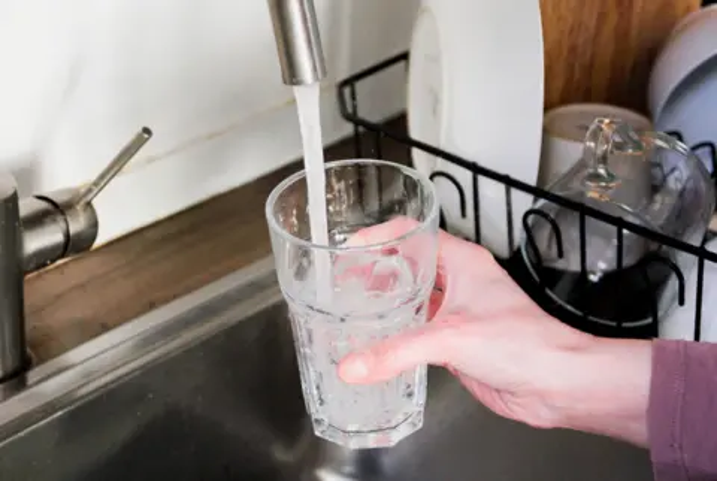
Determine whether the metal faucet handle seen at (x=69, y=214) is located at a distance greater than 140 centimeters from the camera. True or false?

False.

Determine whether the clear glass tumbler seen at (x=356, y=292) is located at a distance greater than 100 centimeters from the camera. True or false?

False.

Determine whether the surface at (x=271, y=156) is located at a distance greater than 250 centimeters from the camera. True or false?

False.

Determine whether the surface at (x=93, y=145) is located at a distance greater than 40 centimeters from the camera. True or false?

True.

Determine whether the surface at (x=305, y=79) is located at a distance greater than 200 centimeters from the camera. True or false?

False.

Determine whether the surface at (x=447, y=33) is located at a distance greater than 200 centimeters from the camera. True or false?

False.

